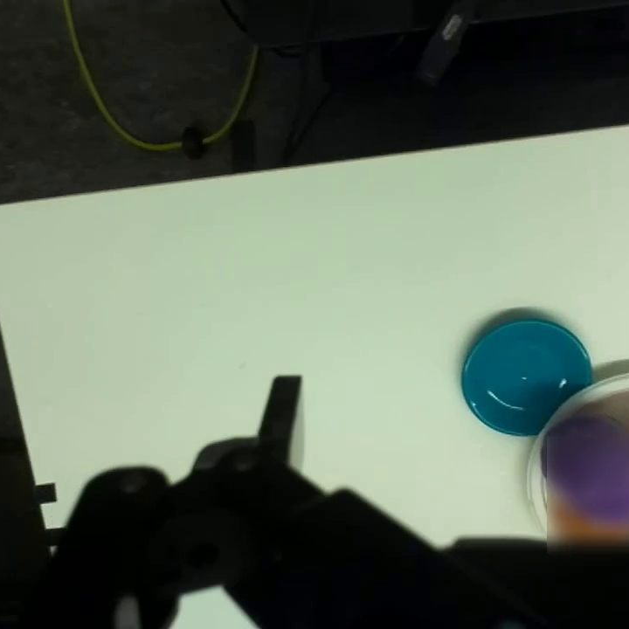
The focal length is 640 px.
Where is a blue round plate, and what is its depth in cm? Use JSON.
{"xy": [526, 368], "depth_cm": 50.8}
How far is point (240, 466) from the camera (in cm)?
11.3
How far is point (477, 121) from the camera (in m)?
1.259
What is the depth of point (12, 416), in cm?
153.2
